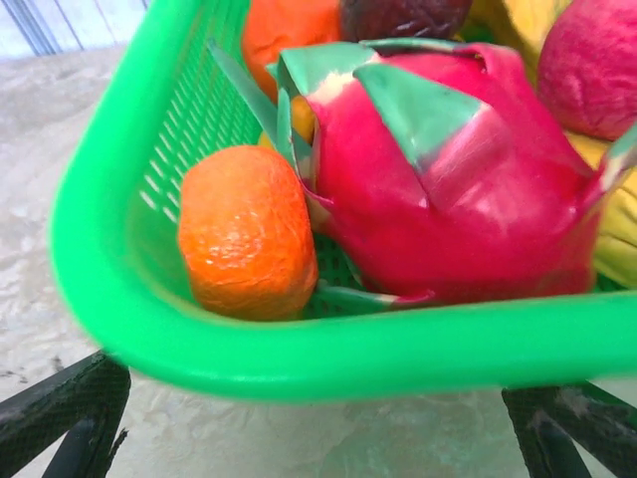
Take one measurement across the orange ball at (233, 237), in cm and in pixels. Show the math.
Real size ≈ 3.9 cm
Endpoints: (179, 247), (309, 224)
Apparent size = √((309 − 179)² + (247 − 224)²) = 132 px
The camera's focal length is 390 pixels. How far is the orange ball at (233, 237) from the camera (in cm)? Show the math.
Distance from the camera = focal length × real size / apparent size = 390 × 3.9 / 132 = 11.5 cm
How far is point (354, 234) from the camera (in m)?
0.14
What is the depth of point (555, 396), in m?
0.07
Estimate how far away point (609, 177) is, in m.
0.10
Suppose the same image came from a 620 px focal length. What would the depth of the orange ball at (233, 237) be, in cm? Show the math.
Distance from the camera = focal length × real size / apparent size = 620 × 3.9 / 132 = 18.3 cm
